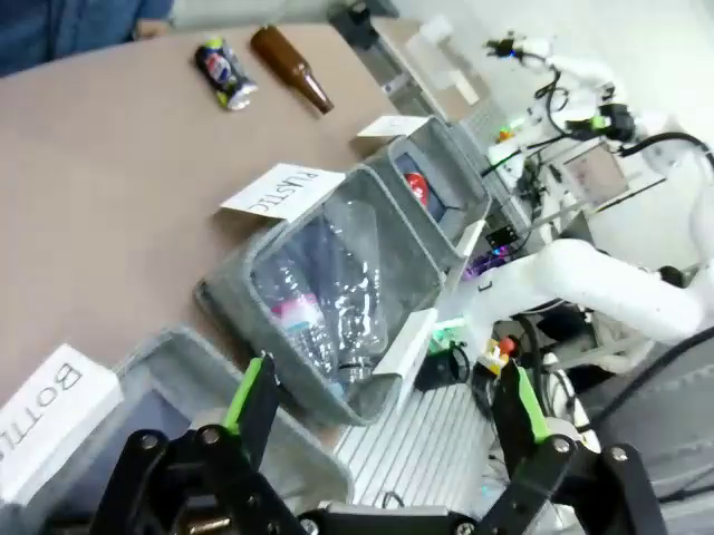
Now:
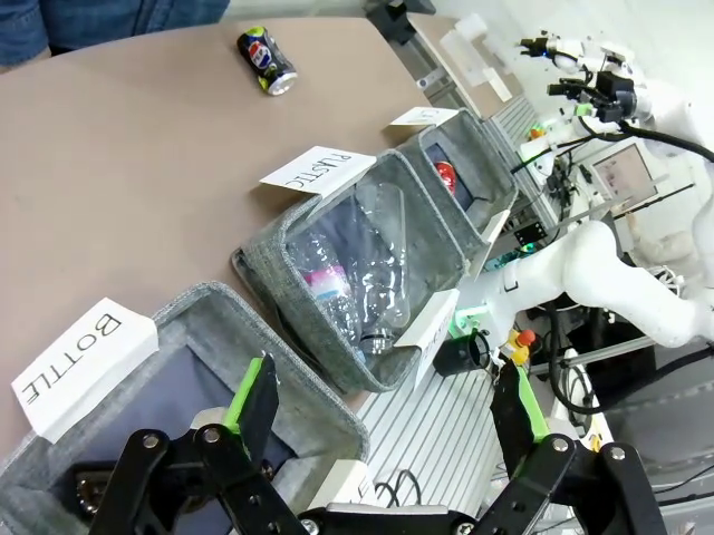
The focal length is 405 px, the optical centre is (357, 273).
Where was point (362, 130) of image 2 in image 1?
[327, 143]
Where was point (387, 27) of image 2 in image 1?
[350, 32]
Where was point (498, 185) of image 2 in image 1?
[470, 193]
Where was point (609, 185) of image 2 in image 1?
[580, 183]
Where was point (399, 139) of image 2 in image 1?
[367, 150]
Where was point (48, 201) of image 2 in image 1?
out of view
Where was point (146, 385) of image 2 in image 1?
[114, 434]
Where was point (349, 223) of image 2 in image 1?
[319, 243]
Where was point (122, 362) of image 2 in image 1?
[84, 420]
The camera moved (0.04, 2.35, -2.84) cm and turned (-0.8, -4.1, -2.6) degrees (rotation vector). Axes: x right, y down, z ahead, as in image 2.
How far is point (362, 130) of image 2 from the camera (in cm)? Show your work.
Match in image 1: (327, 143)
Lens distortion: small
Corrected for the turn = (327, 143) rotated by (0.8, 4.1, 2.6) degrees = (362, 136)
Shift in y = 136 - 130 = 6 px, too small to triangulate
Estimated depth ≈ 70.0 cm
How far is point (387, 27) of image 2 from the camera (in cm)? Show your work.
Match in image 1: (350, 32)
Lens distortion: too large to triangulate
Estimated depth ≈ 256.6 cm
